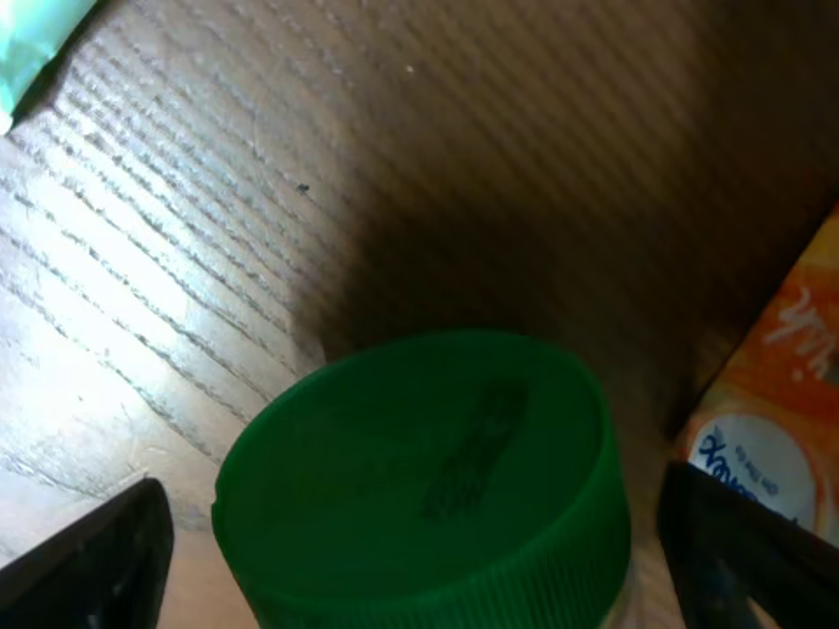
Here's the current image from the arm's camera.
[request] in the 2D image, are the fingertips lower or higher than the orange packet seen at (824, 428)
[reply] Lower.
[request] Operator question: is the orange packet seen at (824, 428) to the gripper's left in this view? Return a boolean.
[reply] False
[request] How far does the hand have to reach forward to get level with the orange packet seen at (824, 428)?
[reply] Approx. 0.8 centimetres.
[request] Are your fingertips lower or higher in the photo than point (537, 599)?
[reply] Higher.
